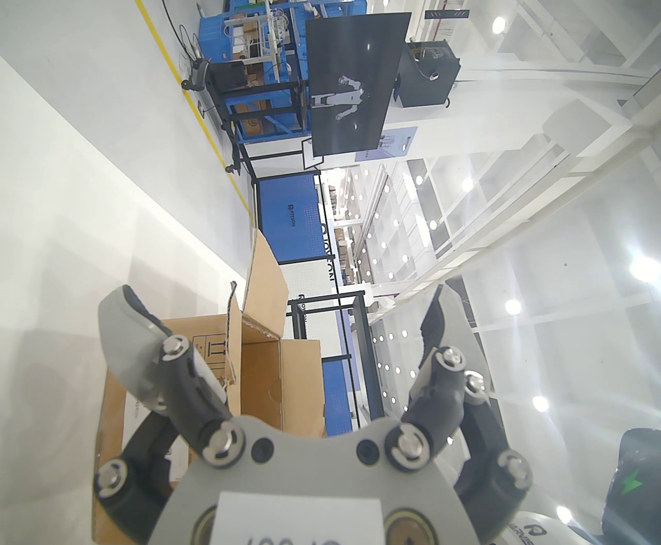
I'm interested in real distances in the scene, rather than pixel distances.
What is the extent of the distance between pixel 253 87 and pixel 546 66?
361.9 centimetres

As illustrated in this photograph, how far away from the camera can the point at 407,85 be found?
2.673 metres

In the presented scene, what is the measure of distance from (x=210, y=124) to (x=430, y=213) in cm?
456.1

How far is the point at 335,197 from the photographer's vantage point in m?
5.633

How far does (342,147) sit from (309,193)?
1.053 metres

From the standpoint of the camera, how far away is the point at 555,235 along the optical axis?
406.3 centimetres

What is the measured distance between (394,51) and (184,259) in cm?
267.2

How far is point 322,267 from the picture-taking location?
11.602ft

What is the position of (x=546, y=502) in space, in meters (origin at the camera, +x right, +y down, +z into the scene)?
(4.072, 3.992, 3.803)

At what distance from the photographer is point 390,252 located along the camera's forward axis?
611.9cm

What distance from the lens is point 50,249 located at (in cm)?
22.0

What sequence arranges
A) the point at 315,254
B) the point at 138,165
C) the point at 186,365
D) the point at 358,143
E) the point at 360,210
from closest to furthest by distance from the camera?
the point at 186,365
the point at 138,165
the point at 358,143
the point at 315,254
the point at 360,210

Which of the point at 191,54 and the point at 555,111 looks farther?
the point at 555,111

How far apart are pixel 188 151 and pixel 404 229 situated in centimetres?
490.5

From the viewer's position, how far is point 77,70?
3.036ft

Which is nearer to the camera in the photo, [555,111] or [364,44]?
[364,44]

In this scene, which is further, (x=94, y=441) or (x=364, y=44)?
(x=364, y=44)

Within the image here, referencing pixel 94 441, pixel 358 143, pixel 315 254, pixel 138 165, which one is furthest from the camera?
pixel 315 254

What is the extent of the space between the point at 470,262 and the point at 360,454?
5932mm

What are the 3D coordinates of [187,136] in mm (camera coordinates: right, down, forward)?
(-1022, -1118, 1918)

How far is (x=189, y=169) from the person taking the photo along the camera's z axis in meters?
1.904

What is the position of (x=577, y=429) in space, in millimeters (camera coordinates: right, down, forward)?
(4209, 2454, 3573)

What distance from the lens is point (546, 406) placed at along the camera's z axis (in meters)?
3.989
